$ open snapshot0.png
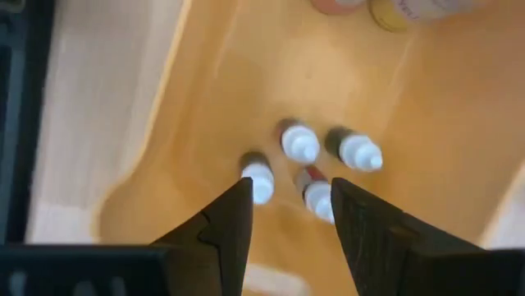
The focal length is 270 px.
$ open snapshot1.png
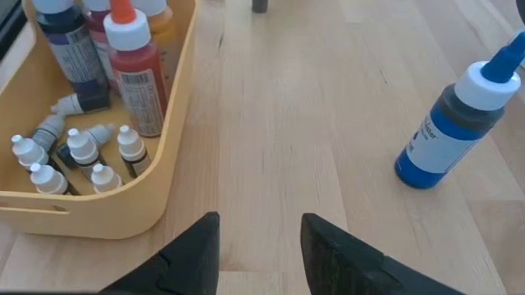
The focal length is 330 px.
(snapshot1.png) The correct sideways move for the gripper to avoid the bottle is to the left.
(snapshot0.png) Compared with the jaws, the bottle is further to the right in the image.
